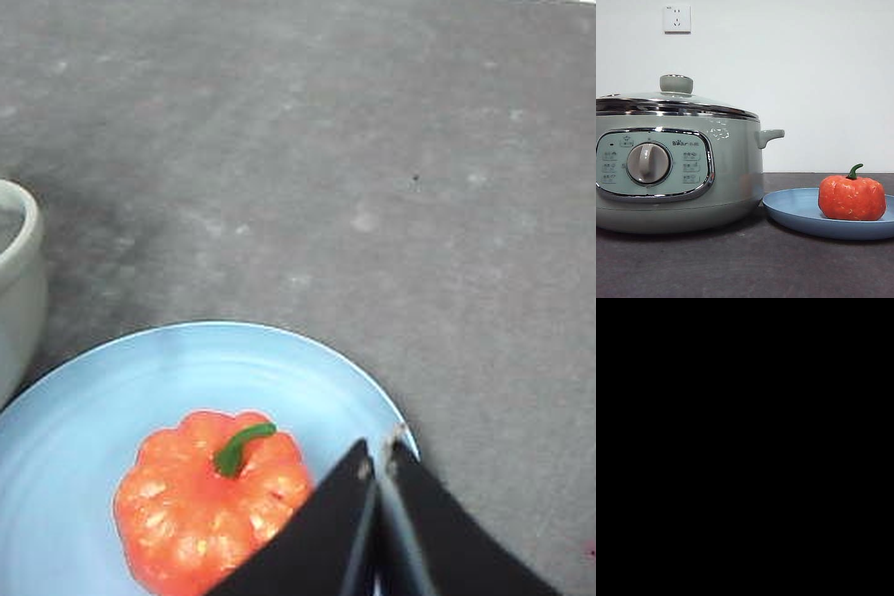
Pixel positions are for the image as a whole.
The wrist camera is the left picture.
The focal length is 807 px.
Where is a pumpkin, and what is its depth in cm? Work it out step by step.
Location: (213, 501)
Opposite edges: (126, 557), (278, 430)
Apparent span = √((278 − 126)² + (557 − 430)²) = 198 px
True span ≈ 7.2 cm
Distance from the camera = focal length × true span ÷ apparent span = 807 × 7.2 ÷ 198 = 29.3 cm
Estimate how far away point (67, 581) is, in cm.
33.6
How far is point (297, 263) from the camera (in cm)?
47.4
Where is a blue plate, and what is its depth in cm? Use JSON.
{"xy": [33, 496], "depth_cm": 36.0}
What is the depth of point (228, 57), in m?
0.631
